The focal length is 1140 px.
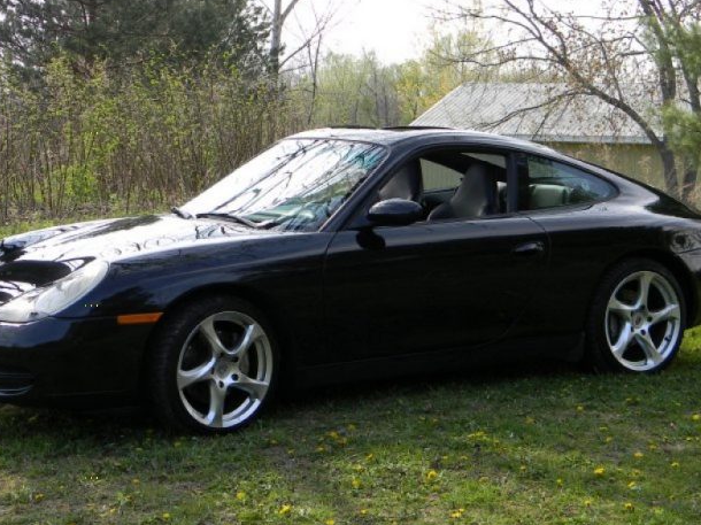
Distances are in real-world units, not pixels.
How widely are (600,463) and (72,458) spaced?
2.32m

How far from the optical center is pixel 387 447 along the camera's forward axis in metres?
5.20

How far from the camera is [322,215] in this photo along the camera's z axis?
5882mm

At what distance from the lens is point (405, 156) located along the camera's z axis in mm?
6177

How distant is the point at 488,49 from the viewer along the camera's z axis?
27.1 m

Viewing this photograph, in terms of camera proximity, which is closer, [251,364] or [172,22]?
[251,364]

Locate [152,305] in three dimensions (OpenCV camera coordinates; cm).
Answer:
(-90, 19, 515)

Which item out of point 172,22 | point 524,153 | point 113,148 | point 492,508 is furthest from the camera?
point 172,22

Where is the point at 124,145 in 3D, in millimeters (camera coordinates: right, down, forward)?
(-2874, -1492, 14414)

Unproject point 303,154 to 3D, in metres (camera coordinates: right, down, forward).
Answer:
(-0.27, -0.62, 6.51)

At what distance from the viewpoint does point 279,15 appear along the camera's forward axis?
3276cm

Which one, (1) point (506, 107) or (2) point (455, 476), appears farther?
(1) point (506, 107)

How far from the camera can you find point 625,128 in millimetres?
33813

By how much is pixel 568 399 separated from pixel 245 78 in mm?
11302

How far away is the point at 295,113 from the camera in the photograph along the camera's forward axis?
15.5 m

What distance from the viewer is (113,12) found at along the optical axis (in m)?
33.5

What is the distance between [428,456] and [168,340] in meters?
1.28

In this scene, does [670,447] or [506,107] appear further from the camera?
[506,107]

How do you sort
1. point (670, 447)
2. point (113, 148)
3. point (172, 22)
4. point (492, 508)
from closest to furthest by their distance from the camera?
point (492, 508) < point (670, 447) < point (113, 148) < point (172, 22)

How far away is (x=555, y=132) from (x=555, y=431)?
27.9m

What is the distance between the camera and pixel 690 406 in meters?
6.13

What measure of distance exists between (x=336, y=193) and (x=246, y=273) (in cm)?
83

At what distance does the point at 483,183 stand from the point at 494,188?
3.0 inches
